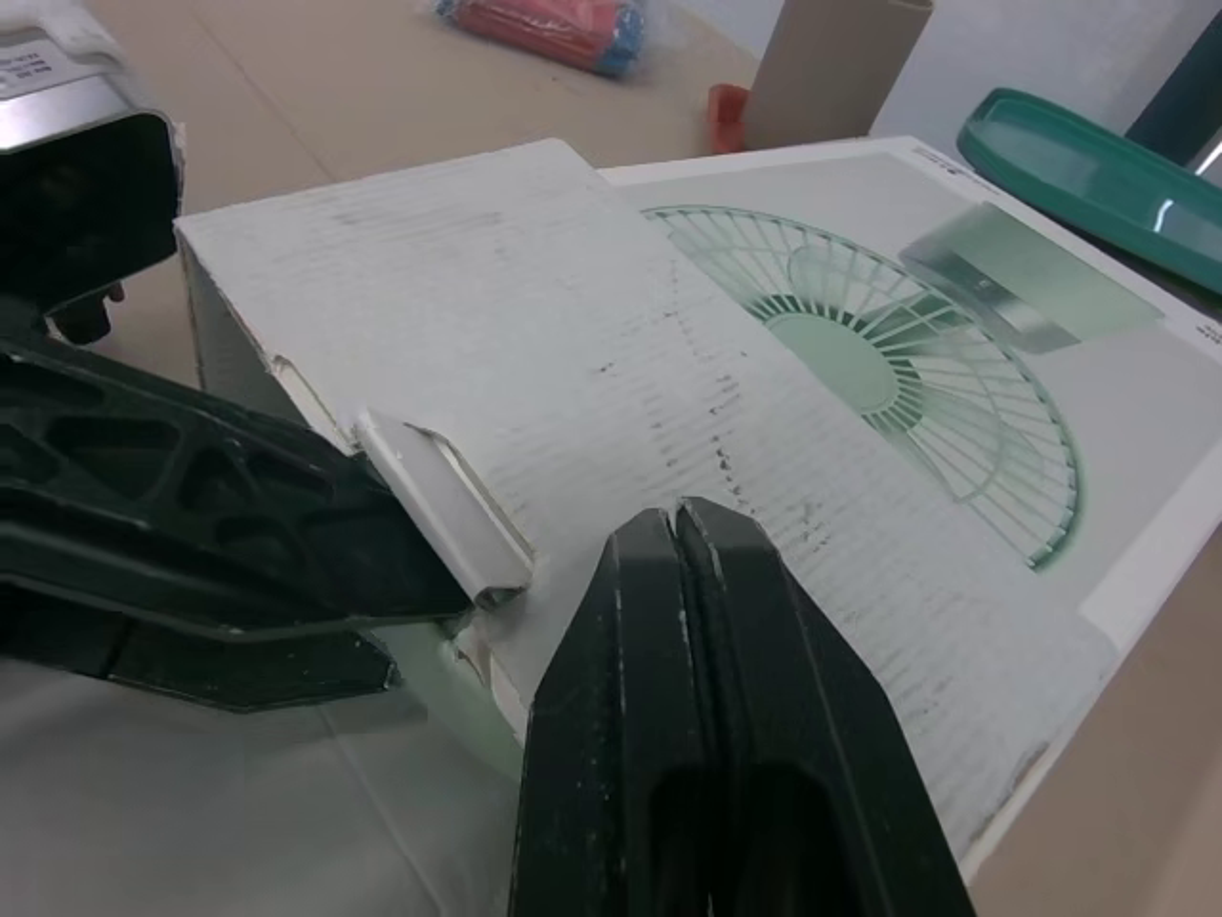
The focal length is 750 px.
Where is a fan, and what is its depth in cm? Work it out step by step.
Position in the image: (902, 352)
Opposite edges: (744, 210), (1078, 510)
Apparent span = sqrt((1078 - 744)**2 + (510 - 210)**2) = 449 px
True span ~ 10.0 cm
Depth = focal length * true span / apparent span = 750 * 10.0 / 449 = 16.7 cm
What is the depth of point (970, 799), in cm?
9.1
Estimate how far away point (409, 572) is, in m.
0.09
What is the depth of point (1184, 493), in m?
0.15
